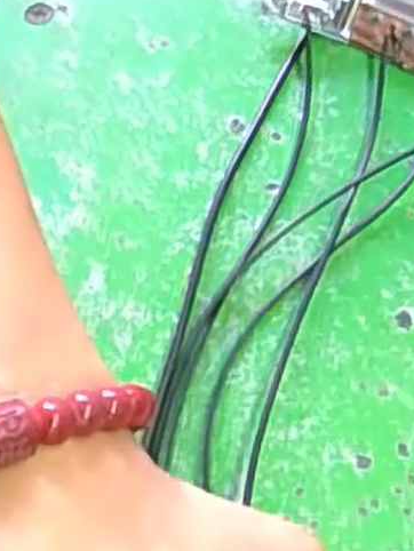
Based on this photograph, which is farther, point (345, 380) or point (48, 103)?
point (48, 103)

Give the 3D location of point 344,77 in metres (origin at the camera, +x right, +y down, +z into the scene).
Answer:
(0.044, -0.064, 0.280)

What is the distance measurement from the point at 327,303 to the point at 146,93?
0.290 ft

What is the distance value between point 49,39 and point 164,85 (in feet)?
0.137

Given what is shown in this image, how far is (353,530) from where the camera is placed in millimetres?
225

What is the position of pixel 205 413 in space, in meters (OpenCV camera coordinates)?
(0.000, 0.035, 0.237)

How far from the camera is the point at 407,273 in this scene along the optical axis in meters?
0.253

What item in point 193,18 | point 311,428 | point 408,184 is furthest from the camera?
point 193,18

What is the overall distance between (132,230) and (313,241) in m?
0.052

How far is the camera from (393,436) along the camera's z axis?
9.21 inches

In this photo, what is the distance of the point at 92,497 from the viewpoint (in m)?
0.162

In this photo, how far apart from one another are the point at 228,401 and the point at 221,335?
0.72 inches

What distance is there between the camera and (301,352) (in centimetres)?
24.2

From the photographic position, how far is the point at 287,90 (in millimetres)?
277

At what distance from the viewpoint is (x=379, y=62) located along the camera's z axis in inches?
11.12

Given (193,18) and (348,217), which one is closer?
(348,217)

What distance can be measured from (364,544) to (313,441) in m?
0.027

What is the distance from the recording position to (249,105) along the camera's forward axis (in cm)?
27.5

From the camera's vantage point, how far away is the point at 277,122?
0.896 feet

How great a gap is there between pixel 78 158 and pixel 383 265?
0.096 metres

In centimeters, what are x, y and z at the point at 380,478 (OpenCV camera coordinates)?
(4.3, 5.0, 22.9)

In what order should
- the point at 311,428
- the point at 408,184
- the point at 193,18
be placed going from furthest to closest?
the point at 193,18 → the point at 408,184 → the point at 311,428
